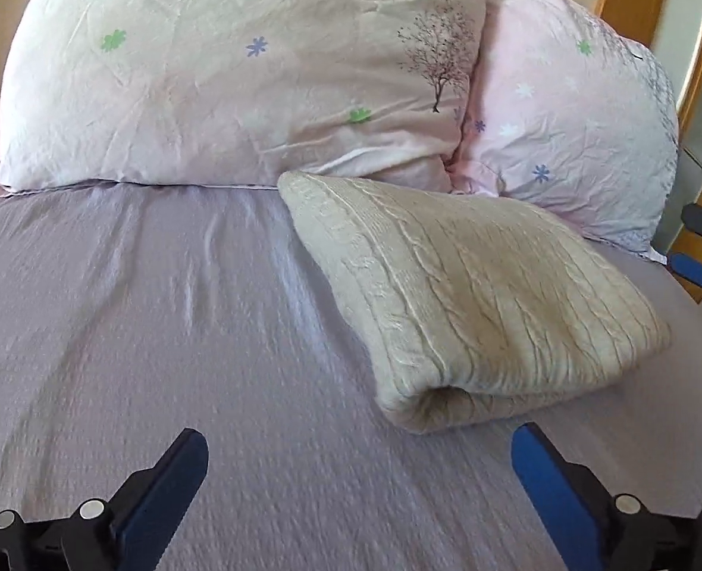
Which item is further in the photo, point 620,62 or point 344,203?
point 620,62

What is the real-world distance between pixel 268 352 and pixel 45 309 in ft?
0.47

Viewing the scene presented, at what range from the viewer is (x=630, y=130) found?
1.180 ft

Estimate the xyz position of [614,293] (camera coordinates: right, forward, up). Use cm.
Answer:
(18.7, 21.3, -0.1)

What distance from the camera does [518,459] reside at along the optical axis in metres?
0.10

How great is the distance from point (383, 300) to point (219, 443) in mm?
91

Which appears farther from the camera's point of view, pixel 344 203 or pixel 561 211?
pixel 561 211

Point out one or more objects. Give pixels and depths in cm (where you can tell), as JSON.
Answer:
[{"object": "lilac bed sheet", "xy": [124, 354], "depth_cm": 15.6}, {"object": "folded cream cable-knit sweater", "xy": [474, 294]}]

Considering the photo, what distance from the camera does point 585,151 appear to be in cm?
37.1

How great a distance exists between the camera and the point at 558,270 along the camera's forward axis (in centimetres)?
22.4

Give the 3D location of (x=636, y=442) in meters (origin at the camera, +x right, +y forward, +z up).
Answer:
(0.191, 0.172, -0.098)

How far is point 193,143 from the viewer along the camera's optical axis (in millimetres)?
280

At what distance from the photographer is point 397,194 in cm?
22.9

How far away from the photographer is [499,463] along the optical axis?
15.0 centimetres

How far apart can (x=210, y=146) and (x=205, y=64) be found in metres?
0.07

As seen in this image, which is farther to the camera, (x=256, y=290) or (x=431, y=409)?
(x=256, y=290)

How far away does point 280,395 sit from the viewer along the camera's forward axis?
16.0 centimetres

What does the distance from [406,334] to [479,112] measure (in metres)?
0.37
